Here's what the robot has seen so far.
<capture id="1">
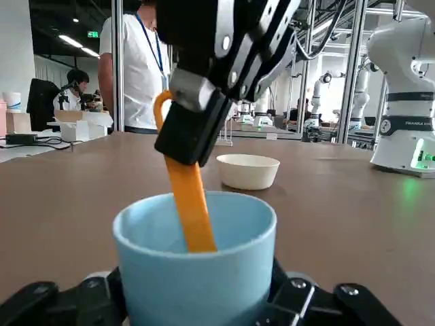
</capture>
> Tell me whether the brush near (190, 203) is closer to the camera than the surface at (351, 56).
yes
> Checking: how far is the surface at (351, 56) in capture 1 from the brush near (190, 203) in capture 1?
1.512 m
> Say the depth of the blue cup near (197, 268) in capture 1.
0.085 m
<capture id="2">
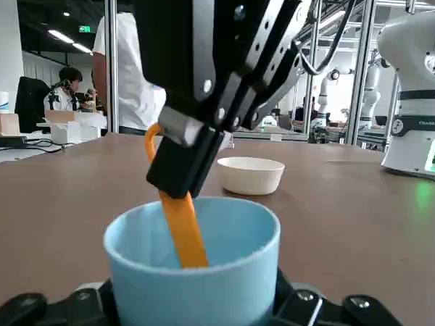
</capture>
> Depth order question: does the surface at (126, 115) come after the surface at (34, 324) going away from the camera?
yes
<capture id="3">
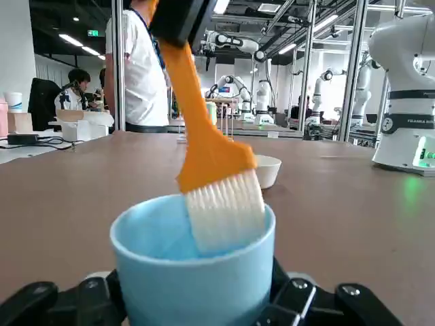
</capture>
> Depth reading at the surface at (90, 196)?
0.396 m
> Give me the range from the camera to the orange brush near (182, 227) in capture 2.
0.137 m
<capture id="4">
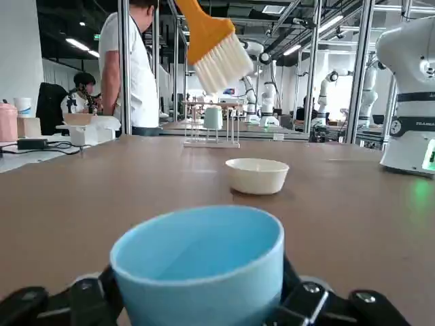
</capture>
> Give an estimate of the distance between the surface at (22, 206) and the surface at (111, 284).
0.348 m
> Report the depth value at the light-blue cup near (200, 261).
0.149 m
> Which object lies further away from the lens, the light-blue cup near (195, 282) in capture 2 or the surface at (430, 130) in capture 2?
the surface at (430, 130) in capture 2
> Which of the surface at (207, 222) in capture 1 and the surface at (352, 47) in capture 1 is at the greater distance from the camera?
the surface at (352, 47) in capture 1
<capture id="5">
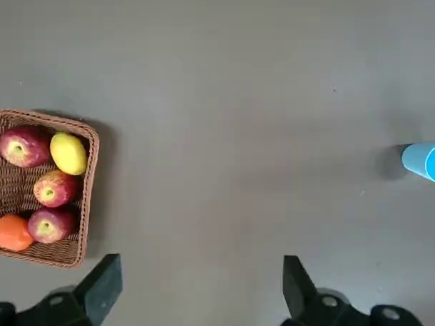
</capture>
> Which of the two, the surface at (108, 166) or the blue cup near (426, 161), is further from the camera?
the surface at (108, 166)
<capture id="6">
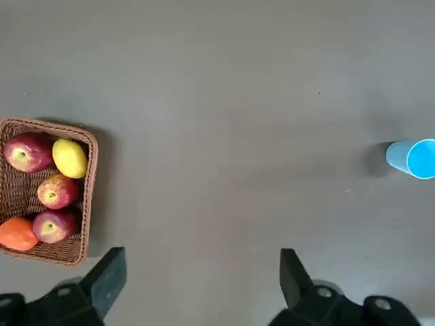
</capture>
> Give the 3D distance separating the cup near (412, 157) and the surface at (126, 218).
0.607 m
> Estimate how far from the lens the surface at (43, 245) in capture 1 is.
0.248 m
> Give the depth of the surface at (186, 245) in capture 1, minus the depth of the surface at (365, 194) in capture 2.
-0.367 m
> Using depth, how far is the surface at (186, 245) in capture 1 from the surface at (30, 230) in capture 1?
0.229 m
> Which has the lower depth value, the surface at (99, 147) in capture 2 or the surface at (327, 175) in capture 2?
the surface at (327, 175) in capture 2
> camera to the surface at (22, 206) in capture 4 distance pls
0.374 m
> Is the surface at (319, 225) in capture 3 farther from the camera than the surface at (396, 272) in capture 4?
yes
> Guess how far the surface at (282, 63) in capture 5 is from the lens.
0.543 m
